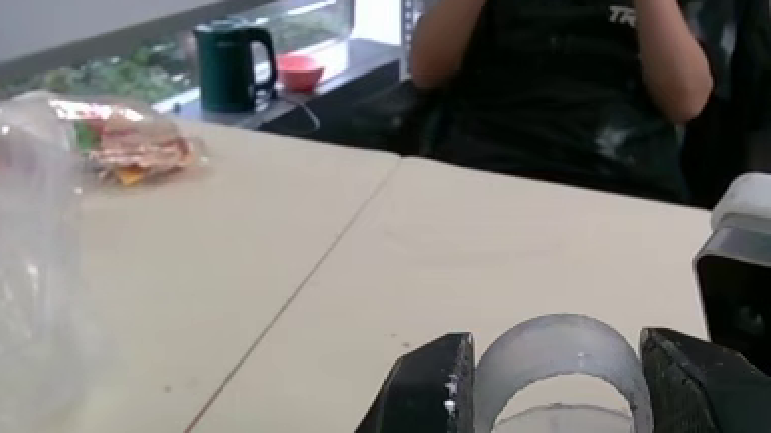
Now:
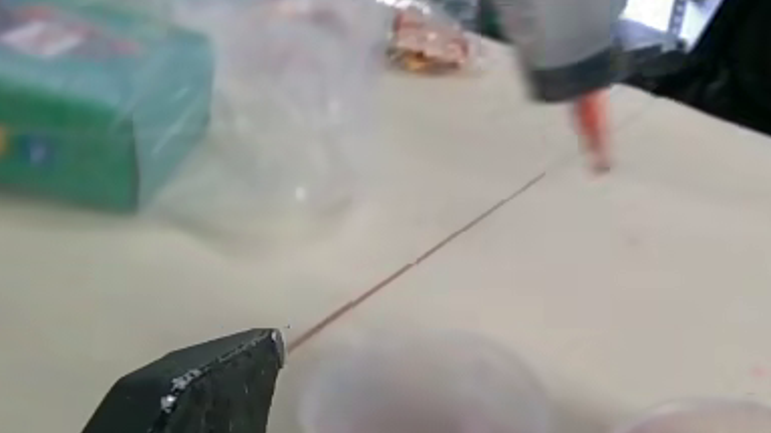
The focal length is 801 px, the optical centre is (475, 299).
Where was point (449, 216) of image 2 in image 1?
[201, 372]
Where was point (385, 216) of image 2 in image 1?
[124, 394]
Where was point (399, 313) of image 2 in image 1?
out of view
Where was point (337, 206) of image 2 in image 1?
[62, 397]
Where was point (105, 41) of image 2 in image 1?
out of view
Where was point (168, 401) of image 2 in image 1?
on the gripper
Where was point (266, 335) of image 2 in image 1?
on the gripper
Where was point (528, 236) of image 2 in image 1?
[295, 373]
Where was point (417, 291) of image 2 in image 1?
out of view
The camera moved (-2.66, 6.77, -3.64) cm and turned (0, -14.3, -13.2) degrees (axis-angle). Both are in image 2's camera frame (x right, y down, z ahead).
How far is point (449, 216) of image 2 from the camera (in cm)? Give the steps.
Match in image 1: (201, 372)
Lens distortion: small
Corrected for the turn = (201, 372) rotated by (0, 14.3, 13.2) degrees = (400, 329)
Shift in y = 329 − 216 = 113 px
Pixels from centre = 329 − 299 = 30 px
Depth = (focal length × move down − pixels from centre × move ahead) ÷ shift = (801 × 6.77 − 30 × (-3.64)) ÷ 113 = (5422.77 − (-109.2)) ÷ 113 = 5531.97 ÷ 113 = 49.0 cm
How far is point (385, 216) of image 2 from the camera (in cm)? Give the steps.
Match in image 1: (124, 394)
Lens distortion: small
Corrected for the turn = (124, 394) rotated by (0, 14.3, 13.2) degrees = (330, 332)
Shift in y = 332 − 216 = 116 px
Pixels from centre = 332 − 299 = 33 px
Depth = (focal length × move down − pixels from centre × move ahead) ÷ shift = (801 × 6.77 − 33 × (-3.64)) ÷ 116 = (5422.77 − (-120.12)) ÷ 116 = 5542.89 ÷ 116 = 47.8 cm
